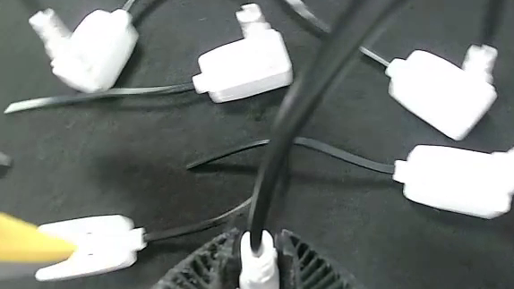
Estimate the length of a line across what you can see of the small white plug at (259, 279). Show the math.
True span ≈ 1.2 cm
Edges: (239, 279), (278, 279)
Span in the image = 278 − 239 = 39 px
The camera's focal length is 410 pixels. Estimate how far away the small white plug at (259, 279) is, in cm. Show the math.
Distance from the camera = focal length × true span / span in the image = 410 × 1.2 / 39 = 12.6 cm
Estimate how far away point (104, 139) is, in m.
0.259
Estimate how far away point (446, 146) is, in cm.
23.8
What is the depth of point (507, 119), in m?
0.240
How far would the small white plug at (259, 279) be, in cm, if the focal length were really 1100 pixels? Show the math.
Distance from the camera = focal length × true span / span in the image = 1100 × 1.2 / 39 = 33.8 cm
